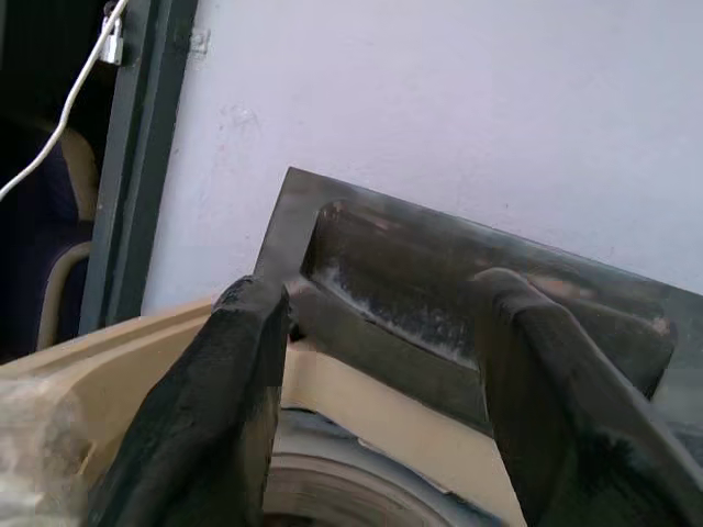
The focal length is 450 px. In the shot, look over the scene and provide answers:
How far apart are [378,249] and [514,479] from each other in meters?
0.41

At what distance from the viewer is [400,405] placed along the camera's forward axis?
1.469ft

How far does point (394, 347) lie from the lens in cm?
44.5

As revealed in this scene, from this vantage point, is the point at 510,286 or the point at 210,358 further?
the point at 510,286

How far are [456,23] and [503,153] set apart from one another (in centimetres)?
17.1

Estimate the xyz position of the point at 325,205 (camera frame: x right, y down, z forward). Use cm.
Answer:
(-2.5, -5.6, 50.3)

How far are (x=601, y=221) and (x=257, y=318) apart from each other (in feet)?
1.67

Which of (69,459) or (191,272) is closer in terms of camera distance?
(69,459)

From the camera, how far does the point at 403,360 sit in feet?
1.44

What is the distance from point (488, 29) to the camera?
1.733 ft

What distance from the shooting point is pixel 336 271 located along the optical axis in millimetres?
490

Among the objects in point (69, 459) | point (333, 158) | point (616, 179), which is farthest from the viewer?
point (333, 158)

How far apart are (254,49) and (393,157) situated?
285mm

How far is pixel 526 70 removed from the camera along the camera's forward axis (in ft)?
1.68

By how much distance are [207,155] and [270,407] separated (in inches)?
28.36

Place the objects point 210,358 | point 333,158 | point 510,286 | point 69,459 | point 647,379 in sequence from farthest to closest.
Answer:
point 333,158 → point 647,379 → point 69,459 → point 510,286 → point 210,358

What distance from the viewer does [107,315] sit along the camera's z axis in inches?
31.76

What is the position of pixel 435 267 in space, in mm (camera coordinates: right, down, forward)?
(89, 12, 454)

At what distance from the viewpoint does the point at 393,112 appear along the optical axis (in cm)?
59.3

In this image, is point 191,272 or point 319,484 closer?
point 319,484

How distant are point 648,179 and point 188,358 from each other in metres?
0.53

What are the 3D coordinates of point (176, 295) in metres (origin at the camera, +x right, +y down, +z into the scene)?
(-0.302, 0.072, 0.785)

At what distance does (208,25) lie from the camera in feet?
2.31
